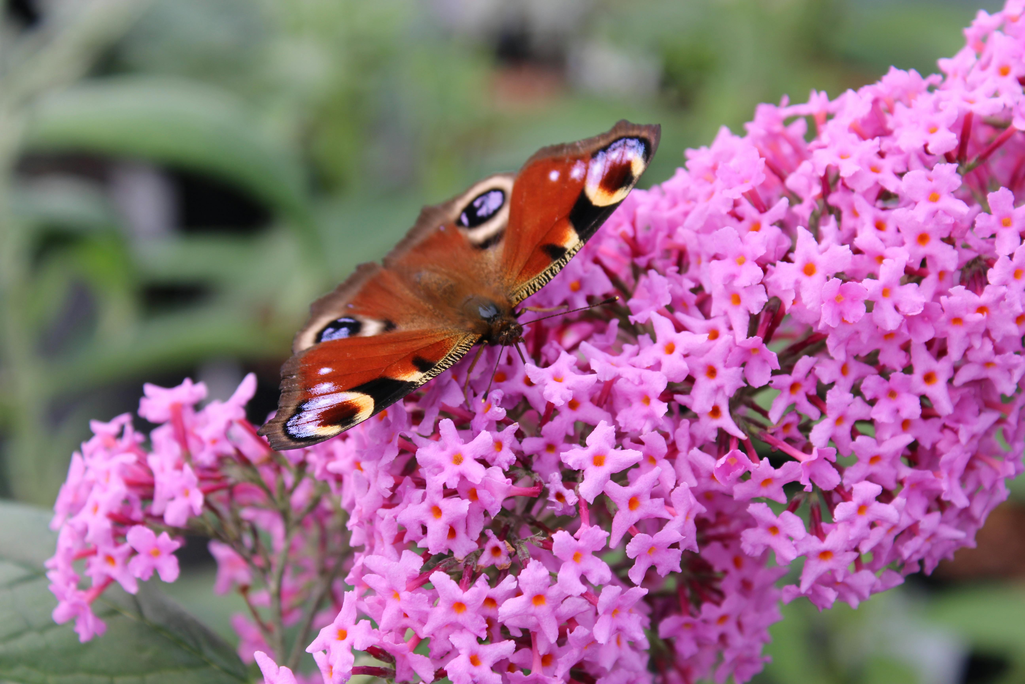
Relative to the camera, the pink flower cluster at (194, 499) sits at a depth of 144mm.
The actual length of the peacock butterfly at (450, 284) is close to 54mm.
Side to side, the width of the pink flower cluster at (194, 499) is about 32mm.
